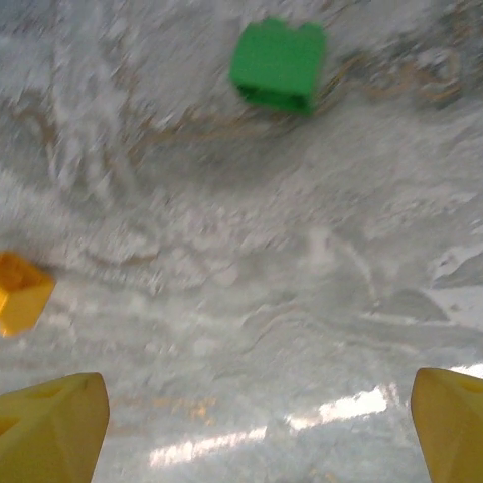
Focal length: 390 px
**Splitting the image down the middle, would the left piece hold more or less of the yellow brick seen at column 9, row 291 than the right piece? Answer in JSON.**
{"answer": "more"}

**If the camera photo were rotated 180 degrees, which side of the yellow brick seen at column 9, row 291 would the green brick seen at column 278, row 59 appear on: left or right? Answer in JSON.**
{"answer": "left"}

